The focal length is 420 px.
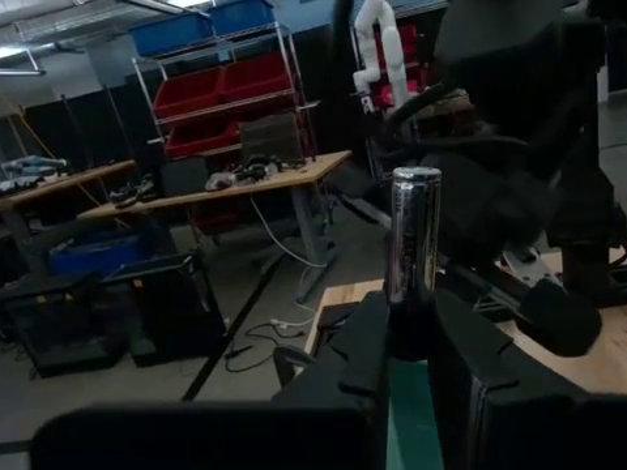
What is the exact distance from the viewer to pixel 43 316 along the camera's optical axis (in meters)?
2.451

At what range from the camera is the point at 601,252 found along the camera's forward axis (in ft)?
1.653

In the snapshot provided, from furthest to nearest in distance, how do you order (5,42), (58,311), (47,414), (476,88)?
(5,42)
(58,311)
(47,414)
(476,88)

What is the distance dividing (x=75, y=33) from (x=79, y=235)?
2377 mm

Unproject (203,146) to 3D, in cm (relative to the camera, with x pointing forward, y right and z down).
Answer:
(337.5, -84.1, -68.1)

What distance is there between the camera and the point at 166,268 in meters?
2.210

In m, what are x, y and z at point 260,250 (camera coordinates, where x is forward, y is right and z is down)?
(3.683, -0.440, 0.130)

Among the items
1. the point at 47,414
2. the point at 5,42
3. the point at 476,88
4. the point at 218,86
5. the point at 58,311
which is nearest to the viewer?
the point at 476,88

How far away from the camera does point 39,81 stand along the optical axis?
4.512 metres

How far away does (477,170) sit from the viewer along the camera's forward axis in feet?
0.646

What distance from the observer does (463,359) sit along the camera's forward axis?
0.066 m

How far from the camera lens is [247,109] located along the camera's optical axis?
3.362 meters

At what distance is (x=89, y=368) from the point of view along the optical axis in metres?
2.488

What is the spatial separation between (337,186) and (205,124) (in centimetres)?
338.9

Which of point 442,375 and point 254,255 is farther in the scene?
point 254,255

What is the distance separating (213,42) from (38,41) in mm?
2272

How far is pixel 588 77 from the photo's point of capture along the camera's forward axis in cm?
24.1

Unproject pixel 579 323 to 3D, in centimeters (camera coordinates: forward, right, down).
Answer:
(20.9, 14.1, 4.7)

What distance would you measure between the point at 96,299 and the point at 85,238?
0.893m

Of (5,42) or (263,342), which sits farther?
(5,42)

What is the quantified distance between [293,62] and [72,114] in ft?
7.458

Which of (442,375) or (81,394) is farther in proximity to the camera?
(81,394)

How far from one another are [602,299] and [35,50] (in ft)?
17.628
